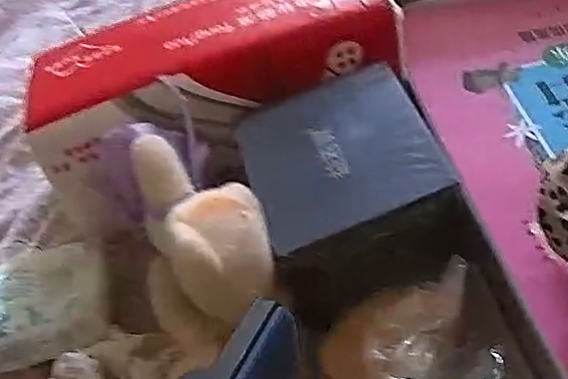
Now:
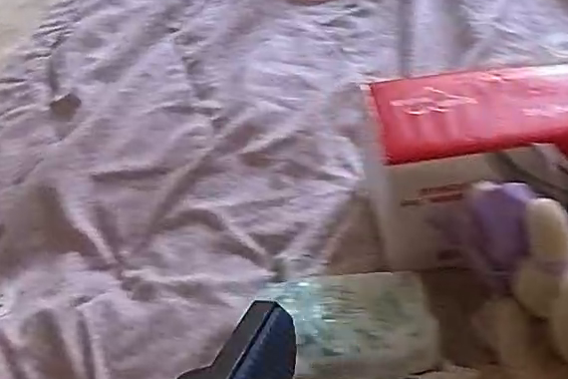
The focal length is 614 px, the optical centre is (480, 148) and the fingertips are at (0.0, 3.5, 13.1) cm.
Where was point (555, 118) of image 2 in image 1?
[194, 45]
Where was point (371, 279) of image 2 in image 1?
[55, 254]
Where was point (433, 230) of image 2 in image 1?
[96, 193]
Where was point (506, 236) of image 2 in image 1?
[127, 184]
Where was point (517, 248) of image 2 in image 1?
[136, 194]
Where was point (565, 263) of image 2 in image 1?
[175, 202]
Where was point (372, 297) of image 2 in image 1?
[48, 273]
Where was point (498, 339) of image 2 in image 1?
[153, 298]
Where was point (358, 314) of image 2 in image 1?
[33, 292]
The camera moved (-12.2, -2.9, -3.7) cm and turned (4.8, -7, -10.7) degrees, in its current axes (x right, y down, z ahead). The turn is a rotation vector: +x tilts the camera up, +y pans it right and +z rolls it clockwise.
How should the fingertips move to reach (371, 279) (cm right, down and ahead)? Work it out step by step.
Match in image 1: (55, 254)
Lens distortion: too large to triangulate
Depth by eye ≈ 28.4 cm
Right of the camera ≈ -5.2 cm
Down from the camera ≈ 6.2 cm
Offset = (right, down, depth) - fingertips = (-5.2, 6.2, 28.4) - (0.0, 3.5, 13.1) = (-5.2, 2.7, 15.3) cm
Between the fingers? no
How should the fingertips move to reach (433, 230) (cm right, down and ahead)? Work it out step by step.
Match in image 1: (96, 193)
Lens distortion: too large to triangulate
Depth by eye ≈ 29.1 cm
Right of the camera = (x - centre x) · depth / focal length = (433 - 480) · 29.1 / 614 = -2.2 cm
Down from the camera = (y - centre y) · depth / focal length = (230 - 148) · 29.1 / 614 = 3.9 cm
Offset = (right, down, depth) - fingertips = (-2.2, 3.9, 29.1) - (0.0, 3.5, 13.1) = (-2.2, 0.4, 16.0) cm
Between the fingers? no
